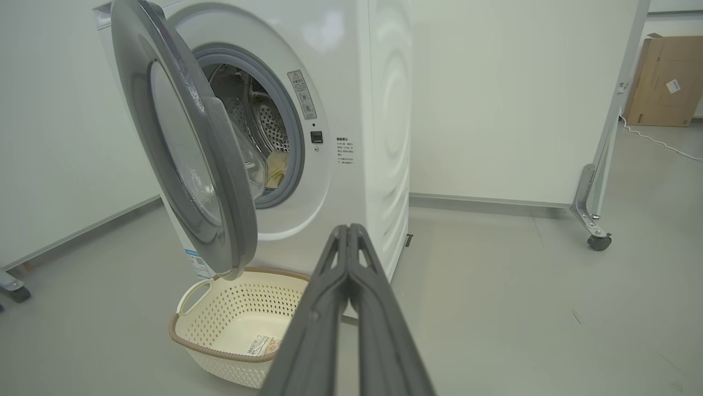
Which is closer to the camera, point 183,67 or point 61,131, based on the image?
point 183,67

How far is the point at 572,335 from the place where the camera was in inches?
22.88

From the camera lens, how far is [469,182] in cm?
104.2

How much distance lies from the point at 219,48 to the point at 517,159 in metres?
0.964

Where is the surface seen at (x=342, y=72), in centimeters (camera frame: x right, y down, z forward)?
(-1.1, -18.1, 39.3)

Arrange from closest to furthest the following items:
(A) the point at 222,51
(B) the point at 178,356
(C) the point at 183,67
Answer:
(C) the point at 183,67 → (A) the point at 222,51 → (B) the point at 178,356

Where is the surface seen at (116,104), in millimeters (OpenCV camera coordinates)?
(-1016, -402, 1139)

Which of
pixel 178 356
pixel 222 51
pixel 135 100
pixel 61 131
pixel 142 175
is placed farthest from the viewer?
pixel 142 175

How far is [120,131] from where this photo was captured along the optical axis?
1174 millimetres

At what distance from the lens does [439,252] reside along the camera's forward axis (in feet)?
2.884

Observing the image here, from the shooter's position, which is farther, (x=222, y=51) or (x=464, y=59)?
(x=464, y=59)

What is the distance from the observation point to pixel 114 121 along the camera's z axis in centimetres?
114.6

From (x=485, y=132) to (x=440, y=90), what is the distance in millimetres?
217

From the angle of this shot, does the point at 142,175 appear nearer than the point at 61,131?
No

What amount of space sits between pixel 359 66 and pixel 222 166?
0.232m

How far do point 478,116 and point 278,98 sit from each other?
0.751 meters

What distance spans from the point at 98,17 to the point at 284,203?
1.685 ft

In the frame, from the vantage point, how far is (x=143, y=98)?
525 mm

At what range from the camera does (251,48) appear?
1.440 ft

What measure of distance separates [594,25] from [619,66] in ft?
0.472

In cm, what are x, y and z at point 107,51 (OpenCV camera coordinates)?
(-51.2, -30.7, 54.4)

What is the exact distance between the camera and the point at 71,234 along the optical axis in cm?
106.5

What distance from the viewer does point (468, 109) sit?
0.935m
